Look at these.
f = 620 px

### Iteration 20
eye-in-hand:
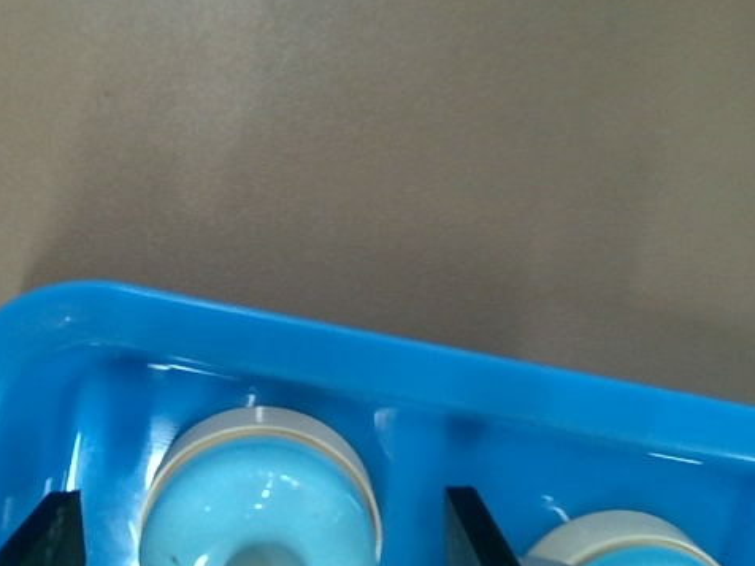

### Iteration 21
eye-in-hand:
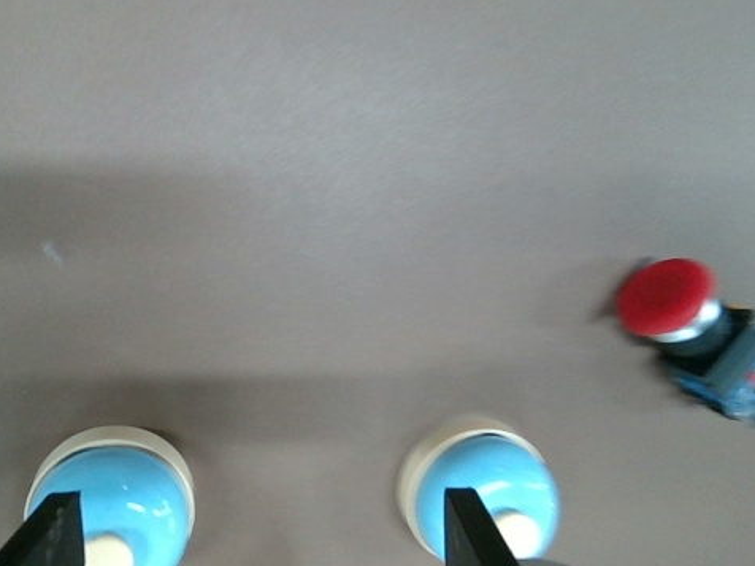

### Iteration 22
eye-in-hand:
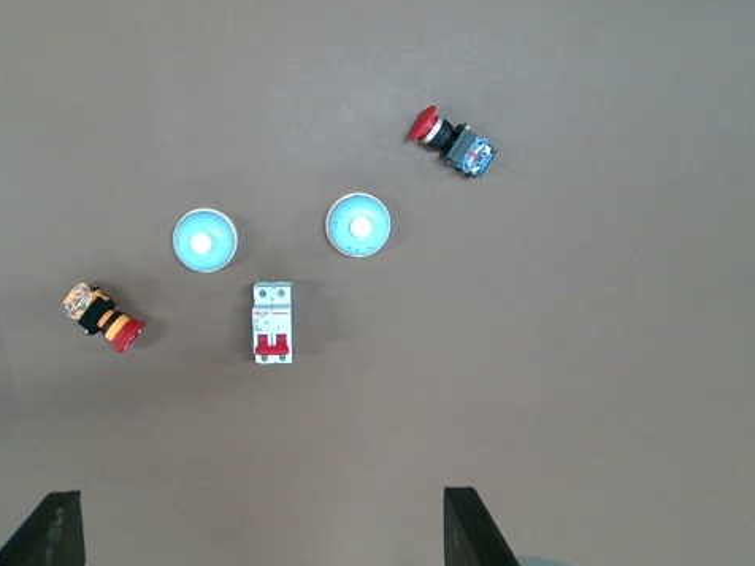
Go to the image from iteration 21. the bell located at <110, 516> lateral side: left
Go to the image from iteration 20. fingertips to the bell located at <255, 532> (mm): 29
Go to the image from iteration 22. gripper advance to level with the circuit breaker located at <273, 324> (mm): 409
